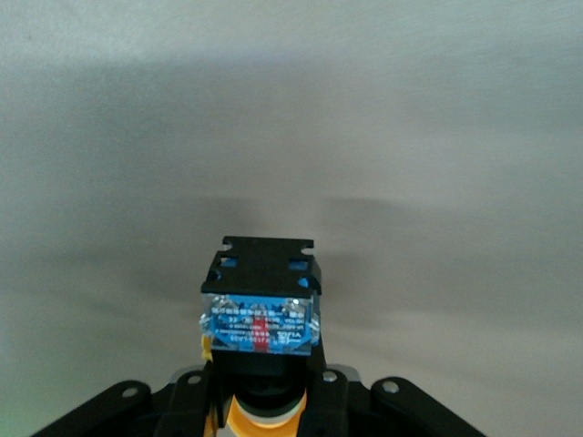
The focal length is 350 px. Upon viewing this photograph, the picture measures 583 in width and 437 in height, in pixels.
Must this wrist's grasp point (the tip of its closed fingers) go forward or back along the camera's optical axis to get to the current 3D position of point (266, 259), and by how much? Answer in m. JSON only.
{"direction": "back", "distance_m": 0.049}

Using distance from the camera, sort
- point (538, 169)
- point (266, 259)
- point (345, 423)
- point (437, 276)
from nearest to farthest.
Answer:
point (345, 423), point (266, 259), point (538, 169), point (437, 276)

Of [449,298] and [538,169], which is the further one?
[449,298]

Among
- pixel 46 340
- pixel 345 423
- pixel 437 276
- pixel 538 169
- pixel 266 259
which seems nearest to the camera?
pixel 345 423

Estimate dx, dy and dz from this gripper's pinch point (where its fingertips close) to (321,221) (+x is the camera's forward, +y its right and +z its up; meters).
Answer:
(0.018, 0.025, 0.059)

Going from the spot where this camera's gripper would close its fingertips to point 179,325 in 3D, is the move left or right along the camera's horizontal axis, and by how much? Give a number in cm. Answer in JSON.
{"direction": "left", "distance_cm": 6.2}

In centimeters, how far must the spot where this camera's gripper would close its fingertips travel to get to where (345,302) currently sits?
5.7

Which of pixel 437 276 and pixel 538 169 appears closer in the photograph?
pixel 538 169

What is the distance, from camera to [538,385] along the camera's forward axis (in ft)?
0.693

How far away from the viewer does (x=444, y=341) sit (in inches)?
8.09

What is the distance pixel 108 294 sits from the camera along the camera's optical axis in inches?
8.68

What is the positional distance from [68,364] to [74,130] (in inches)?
6.95

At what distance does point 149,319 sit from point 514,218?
21.7 centimetres

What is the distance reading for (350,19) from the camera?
143 millimetres

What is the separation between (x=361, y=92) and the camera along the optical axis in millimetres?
154

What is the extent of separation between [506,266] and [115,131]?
21.0cm

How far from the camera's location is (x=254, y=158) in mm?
172

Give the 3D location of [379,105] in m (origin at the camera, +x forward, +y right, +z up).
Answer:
(0.155, 0.038, 0.051)

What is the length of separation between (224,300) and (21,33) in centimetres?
16.1

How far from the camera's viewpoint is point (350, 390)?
115 mm

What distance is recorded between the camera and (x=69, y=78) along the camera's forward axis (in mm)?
166

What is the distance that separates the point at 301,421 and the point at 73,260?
7.31 inches

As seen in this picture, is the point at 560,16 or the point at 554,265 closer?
the point at 560,16

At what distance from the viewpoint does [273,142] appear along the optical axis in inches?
6.60

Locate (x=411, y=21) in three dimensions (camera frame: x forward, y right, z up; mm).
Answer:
(140, 47, 80)

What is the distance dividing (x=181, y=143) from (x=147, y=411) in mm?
117

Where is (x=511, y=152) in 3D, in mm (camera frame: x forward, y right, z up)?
(157, 98, 30)
